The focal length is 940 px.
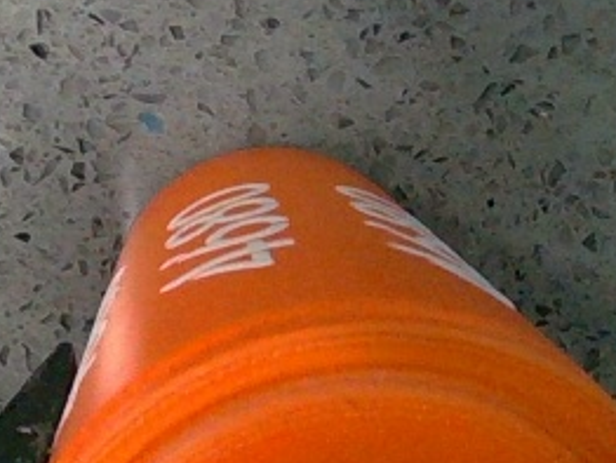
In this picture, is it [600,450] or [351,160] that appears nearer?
[600,450]

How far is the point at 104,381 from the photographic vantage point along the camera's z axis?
0.068 metres

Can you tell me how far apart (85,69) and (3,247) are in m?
0.028

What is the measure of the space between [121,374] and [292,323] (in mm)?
13

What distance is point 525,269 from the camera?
14.1cm

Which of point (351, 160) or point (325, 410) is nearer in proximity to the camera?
point (325, 410)

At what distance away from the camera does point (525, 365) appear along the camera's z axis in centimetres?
6.3

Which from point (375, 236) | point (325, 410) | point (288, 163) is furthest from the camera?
point (288, 163)

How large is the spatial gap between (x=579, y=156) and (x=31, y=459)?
0.301 ft

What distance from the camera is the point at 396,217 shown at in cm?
10.5

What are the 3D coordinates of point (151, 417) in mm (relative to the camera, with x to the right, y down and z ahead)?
(-10, 12, 61)

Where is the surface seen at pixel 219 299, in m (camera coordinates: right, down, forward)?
(-0.007, 0.005, 0.071)

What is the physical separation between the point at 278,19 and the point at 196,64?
0.042ft

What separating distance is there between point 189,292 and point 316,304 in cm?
1.4

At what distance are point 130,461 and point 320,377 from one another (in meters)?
0.013

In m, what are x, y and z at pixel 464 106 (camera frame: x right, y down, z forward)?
(0.022, -0.018, 0.135)

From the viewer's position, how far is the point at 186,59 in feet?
0.416

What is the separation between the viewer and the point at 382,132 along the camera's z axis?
13.3cm

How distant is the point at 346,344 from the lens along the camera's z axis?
0.206 feet

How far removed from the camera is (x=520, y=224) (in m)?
0.140

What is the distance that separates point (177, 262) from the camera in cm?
8.8

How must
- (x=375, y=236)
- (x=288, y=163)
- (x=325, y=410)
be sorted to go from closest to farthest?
1. (x=325, y=410)
2. (x=375, y=236)
3. (x=288, y=163)

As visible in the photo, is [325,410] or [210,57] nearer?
[325,410]
